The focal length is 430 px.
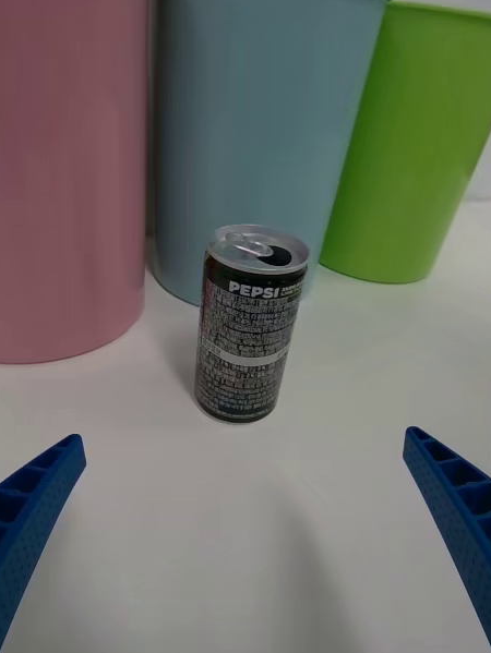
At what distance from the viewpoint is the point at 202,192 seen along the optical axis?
0.298 meters

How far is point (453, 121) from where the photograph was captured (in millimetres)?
336

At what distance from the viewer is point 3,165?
203 millimetres

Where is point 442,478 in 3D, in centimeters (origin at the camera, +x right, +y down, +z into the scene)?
(5.5, 4.3, 12.0)

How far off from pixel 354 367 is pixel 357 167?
179 mm

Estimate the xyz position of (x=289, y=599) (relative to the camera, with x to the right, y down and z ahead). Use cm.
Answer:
(1.8, 11.1, 17.4)

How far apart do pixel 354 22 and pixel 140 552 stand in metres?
0.302

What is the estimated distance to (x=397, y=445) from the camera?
250 mm

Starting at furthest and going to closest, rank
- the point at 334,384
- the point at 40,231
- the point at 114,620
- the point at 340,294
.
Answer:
the point at 340,294 > the point at 334,384 > the point at 40,231 > the point at 114,620

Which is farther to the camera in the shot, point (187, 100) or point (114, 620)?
point (187, 100)

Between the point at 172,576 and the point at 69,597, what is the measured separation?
40 millimetres

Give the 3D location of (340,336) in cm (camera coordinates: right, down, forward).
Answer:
(7.6, 0.8, 34.2)

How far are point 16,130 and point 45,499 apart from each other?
167 mm

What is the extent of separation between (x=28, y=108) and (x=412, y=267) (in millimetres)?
349

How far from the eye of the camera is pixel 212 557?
7.28 inches

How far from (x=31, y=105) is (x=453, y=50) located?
29.1cm

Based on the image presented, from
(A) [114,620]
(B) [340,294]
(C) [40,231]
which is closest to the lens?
(A) [114,620]

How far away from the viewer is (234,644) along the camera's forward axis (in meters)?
0.159

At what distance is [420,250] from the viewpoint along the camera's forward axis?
408mm

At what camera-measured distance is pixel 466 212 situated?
0.645m

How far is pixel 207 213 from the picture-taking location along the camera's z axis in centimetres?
30.5

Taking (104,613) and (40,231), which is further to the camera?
(40,231)
